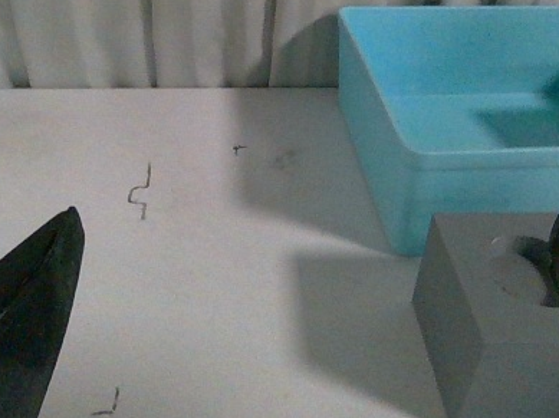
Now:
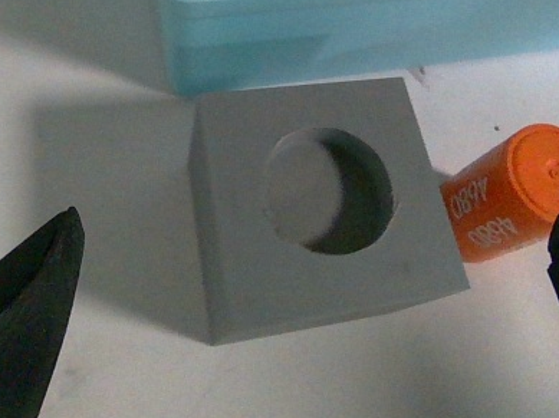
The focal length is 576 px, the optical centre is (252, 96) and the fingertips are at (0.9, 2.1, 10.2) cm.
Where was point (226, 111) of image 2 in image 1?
[454, 223]
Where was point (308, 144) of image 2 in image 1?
[515, 255]
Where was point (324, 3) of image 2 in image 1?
[511, 163]
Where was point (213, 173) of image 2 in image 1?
[452, 253]
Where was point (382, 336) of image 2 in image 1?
out of view
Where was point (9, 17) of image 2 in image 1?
[274, 204]
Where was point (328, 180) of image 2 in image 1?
[534, 277]
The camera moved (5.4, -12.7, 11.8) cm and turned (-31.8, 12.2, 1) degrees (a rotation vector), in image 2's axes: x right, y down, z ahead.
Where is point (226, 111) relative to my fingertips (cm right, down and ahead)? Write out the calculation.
In image 1: (454, 223)
Lens distortion: small
Without the rotation = (454, 223) rotated by (31.8, -12.2, -1) degrees = (325, -108)
Parallax in y = -108 - 111 = -219 px
Pixels from centre = -108 - 96 = -204 px
Depth = (focal length × move down - pixels from centre × move ahead) / parallax = (576 × (-12.7) - (-204) × 11.8) / (-219) = (-7315.2 - (-2407.2)) / (-219) = -4908 / (-219) = 22.4 cm
Right of the camera = (x - centre x) × depth / focal length = (226 - 252) × 22.4 / 576 = -1.0 cm
Down from the camera = (y - centre y) × depth / focal length = (111 - 96) × 22.4 / 576 = 0.6 cm
From the fingertips = (right, down, depth) - fingertips = (-1.0, 0.6, 22.4) - (0.9, 2.1, 10.2) = (-1.9, -1.5, 12.2) cm
Between the fingers? no
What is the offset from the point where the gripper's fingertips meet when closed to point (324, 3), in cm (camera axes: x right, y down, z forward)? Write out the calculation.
In image 1: (511, 163)
Lens distortion: small
Without the rotation = (511, 163) rotated by (31.8, -12.2, -1) degrees = (387, -172)
Parallax in y = -172 - 3 = -175 px
Pixels from centre = -172 - 96 = -268 px
Depth = (focal length × move down - pixels from centre × move ahead) / parallax = (576 × (-12.7) - (-268) × 11.8) / (-175) = (-7315.2 - (-3162.4)) / (-175) = -4152.8 / (-175) = 23.7 cm
Right of the camera = (x - centre x) × depth / focal length = (324 - 252) × 23.7 / 576 = 3.0 cm
Down from the camera = (y - centre y) × depth / focal length = (3 - 96) × 23.7 / 576 = -3.8 cm
From the fingertips = (right, down, depth) - fingertips = (3.0, -3.8, 23.7) - (0.9, 2.1, 10.2) = (2.1, -5.9, 13.5) cm
Between the fingers? no
